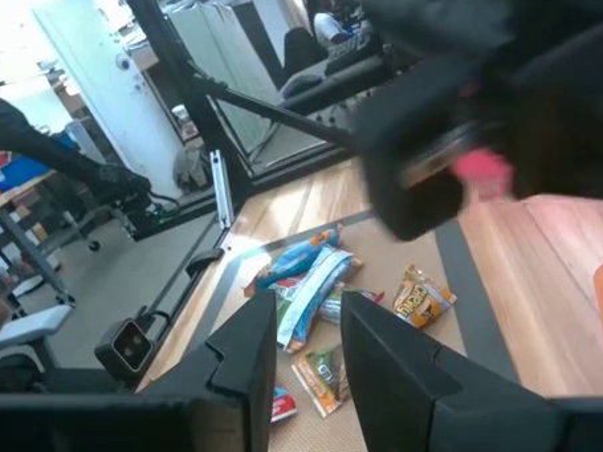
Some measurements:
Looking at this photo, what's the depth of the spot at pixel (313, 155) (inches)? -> about 31.7 inches
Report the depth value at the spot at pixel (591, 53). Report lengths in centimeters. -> about 13.5 centimeters
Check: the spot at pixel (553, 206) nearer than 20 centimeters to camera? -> no
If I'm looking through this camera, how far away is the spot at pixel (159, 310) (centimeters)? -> about 54.2 centimeters
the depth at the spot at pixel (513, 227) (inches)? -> about 15.7 inches
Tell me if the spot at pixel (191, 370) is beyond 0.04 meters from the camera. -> yes
